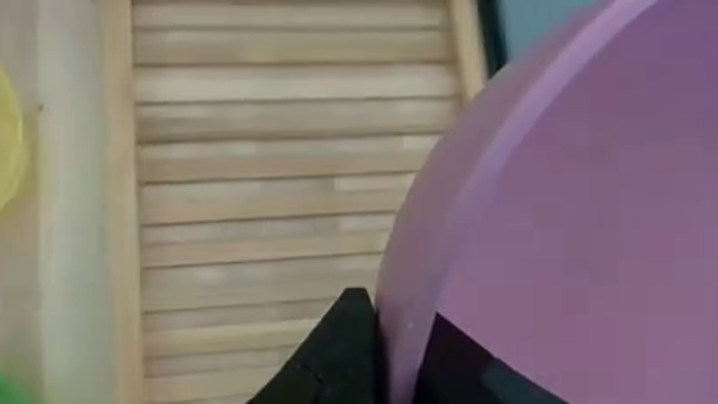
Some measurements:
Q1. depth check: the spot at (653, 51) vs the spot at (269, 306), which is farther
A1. the spot at (269, 306)

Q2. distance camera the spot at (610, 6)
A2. ~8.2 centimetres

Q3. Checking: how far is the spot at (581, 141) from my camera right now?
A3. ~11.6 centimetres

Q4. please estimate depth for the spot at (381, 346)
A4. ~8.7 centimetres

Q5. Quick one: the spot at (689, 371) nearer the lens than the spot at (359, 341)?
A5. no

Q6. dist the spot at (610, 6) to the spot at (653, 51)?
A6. ~3.6 centimetres

